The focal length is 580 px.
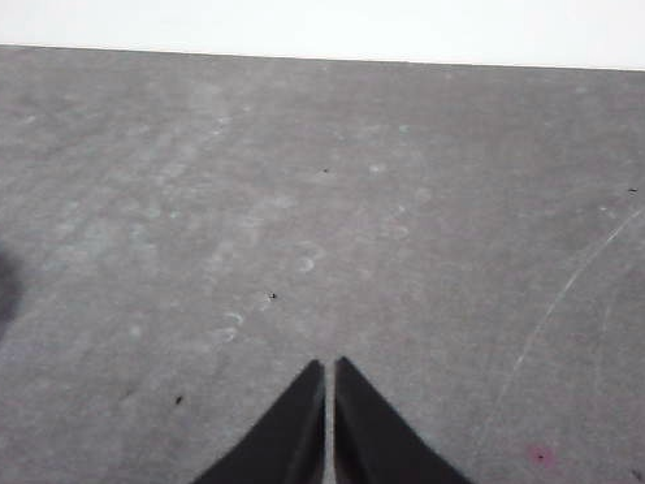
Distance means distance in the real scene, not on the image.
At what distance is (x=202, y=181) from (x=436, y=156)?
0.192m

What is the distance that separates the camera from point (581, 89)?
61.6 cm

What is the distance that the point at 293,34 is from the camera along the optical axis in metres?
0.699

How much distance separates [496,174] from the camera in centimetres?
45.7

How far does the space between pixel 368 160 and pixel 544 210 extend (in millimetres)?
143

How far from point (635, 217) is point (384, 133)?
0.712 feet

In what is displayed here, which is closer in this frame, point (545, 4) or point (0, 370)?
point (0, 370)

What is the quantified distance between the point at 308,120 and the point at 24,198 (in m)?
0.253

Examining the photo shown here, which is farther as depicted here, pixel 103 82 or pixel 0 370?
pixel 103 82

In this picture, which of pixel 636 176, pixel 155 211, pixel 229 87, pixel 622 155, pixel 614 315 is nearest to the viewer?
pixel 614 315

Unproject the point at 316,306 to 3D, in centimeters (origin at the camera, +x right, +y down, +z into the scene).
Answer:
(-0.3, 3.6, 32.6)

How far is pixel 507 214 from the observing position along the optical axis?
40.7 centimetres

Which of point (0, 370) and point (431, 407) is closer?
point (431, 407)

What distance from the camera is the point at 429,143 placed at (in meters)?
0.506

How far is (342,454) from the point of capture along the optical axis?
0.352 ft

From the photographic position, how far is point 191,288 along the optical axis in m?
0.341

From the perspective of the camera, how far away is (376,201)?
1.395 ft

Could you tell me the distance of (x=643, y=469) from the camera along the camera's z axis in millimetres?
238

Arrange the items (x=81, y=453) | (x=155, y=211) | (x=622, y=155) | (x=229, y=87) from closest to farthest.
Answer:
1. (x=81, y=453)
2. (x=155, y=211)
3. (x=622, y=155)
4. (x=229, y=87)

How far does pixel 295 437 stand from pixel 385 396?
0.626 feet

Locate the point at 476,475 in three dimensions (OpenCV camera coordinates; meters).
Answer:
(0.062, 0.094, 0.237)

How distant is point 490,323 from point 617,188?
197mm

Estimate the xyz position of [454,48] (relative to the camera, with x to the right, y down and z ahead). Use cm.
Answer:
(15.3, -22.4, 68.0)
